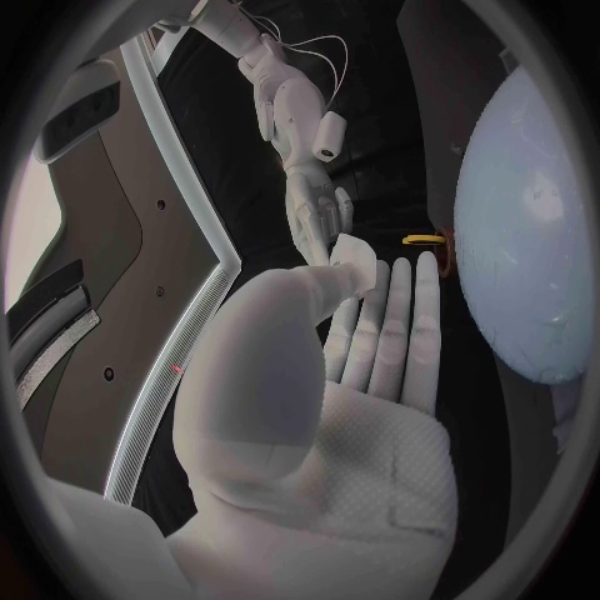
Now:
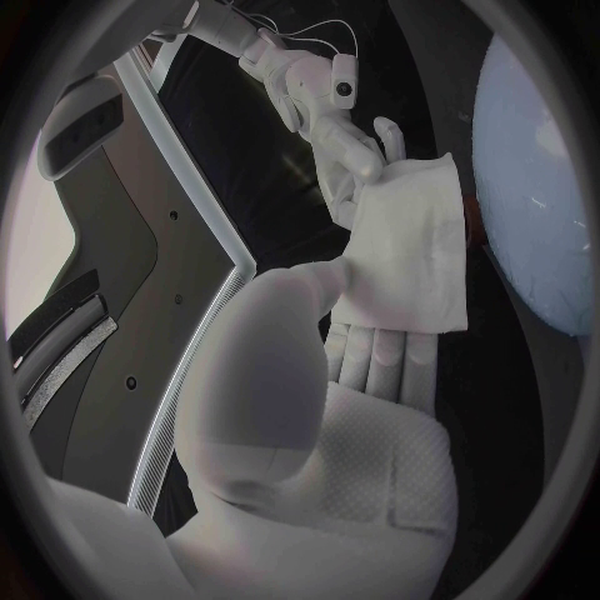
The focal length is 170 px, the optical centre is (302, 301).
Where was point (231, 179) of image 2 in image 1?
[222, 175]
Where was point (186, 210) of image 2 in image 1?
[175, 201]
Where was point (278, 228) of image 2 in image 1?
[264, 229]
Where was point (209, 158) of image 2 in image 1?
[202, 150]
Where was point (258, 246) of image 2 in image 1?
[243, 245]
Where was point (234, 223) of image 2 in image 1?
[221, 219]
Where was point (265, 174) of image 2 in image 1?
[256, 174]
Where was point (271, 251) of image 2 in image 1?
[257, 251]
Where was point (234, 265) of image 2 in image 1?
[218, 262]
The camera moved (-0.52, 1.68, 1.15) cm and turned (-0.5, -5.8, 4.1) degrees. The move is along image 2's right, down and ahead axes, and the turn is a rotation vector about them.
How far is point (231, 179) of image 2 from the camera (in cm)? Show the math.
Same point in image 1: (222, 175)
Lens distortion: too large to triangulate
Depth by eye ≈ 117.0 cm
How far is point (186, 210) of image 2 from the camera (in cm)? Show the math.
Same point in image 1: (175, 201)
Lens distortion: too large to triangulate
Depth by eye ≈ 111.6 cm
